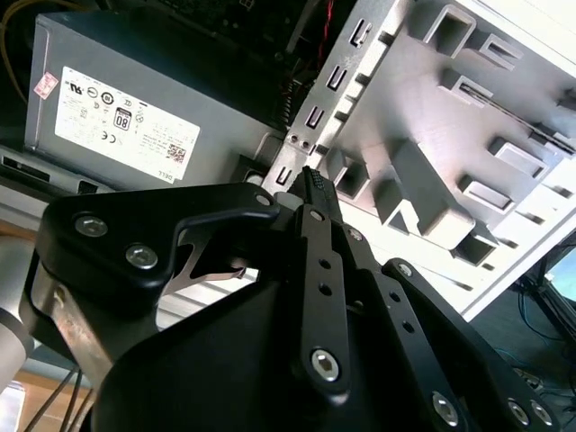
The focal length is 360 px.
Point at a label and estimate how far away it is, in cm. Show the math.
Pixel: (104, 121)
Opposite edges: (59, 100), (189, 157)
Span in the image = sqrt((189 - 59)^2 + (157 - 100)^2) = 142 px
Real span: about 7.7 cm
Depth = focal length * real span / span in the image = 360 * 7.7 / 142 = 19.5 cm
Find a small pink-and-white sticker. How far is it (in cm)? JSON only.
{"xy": [49, 81], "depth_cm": 19.2}
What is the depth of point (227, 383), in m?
0.062
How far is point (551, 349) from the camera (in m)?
1.643
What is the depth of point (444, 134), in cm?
35.2
